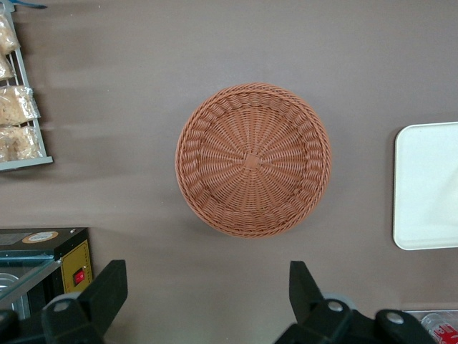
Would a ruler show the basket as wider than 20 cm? Yep.
